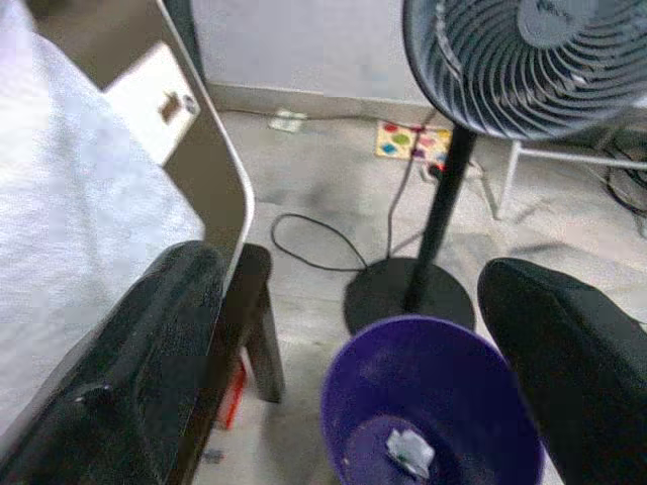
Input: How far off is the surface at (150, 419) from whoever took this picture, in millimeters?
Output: 65
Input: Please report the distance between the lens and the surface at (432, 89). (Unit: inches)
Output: 16.8
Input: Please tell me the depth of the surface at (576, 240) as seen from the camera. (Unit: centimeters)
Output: 109.7
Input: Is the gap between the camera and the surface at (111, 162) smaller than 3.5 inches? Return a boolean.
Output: False
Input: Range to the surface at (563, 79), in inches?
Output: 15.7
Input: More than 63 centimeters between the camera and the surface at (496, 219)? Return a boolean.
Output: True
